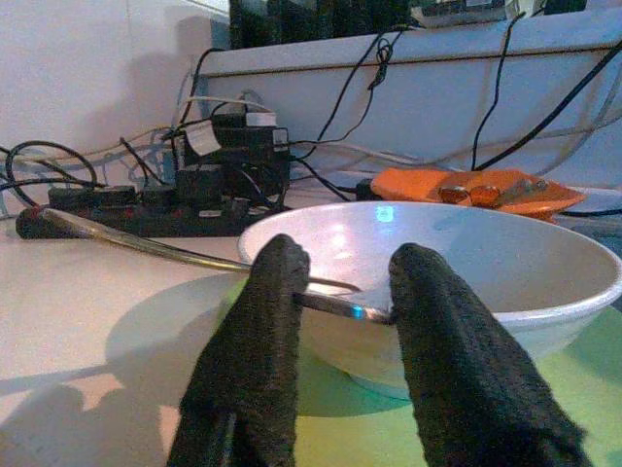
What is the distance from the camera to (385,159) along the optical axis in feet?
1.95

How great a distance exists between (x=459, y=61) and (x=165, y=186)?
41.8 centimetres

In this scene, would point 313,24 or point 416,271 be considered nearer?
point 416,271

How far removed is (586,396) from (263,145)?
0.53 metres

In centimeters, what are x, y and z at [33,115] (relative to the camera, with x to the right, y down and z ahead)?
(-39.0, -16.6, 53.9)

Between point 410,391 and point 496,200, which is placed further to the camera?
point 496,200

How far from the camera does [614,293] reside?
0.409ft

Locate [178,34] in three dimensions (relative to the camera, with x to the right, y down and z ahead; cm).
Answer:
(-25.3, -37.5, 72.6)

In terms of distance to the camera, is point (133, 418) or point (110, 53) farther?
point (110, 53)

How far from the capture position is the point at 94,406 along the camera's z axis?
0.19 metres

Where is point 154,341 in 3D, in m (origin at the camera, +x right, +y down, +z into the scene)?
(-0.098, 0.066, 0.239)

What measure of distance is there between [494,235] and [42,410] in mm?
252

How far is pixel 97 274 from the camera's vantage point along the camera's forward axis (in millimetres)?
342

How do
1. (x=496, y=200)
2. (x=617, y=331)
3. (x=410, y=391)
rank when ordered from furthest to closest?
(x=496, y=200), (x=617, y=331), (x=410, y=391)

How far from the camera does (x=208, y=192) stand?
0.44 metres

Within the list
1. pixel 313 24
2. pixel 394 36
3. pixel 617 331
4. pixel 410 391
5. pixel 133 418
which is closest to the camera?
pixel 410 391

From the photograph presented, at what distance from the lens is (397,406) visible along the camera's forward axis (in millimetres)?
170

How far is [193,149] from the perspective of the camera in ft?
1.94

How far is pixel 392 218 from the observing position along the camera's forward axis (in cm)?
25.5

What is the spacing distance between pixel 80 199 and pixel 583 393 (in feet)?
1.65

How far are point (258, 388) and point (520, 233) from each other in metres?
0.20

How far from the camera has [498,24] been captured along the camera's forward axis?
478 mm

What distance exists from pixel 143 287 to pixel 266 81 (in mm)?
500
